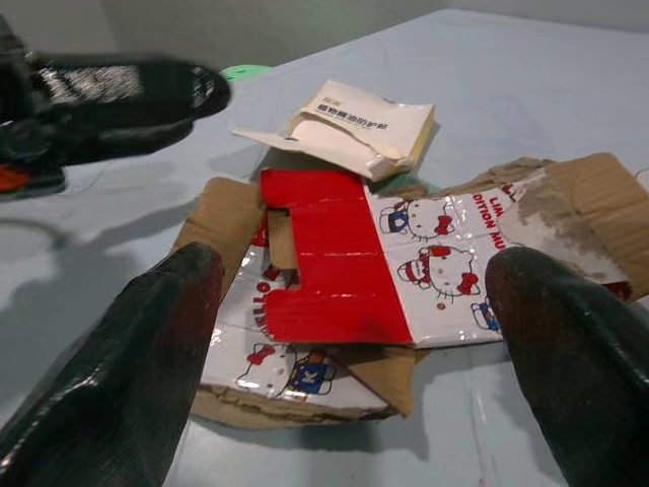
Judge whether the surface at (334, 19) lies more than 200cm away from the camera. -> No.
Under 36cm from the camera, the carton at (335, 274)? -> Yes.
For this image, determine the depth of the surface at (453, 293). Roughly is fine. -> The camera's distance to the surface at (453, 293) comes out to 17cm.
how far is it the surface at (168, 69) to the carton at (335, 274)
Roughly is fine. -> A straight line from the surface at (168, 69) to the carton at (335, 274) would be 11cm long.
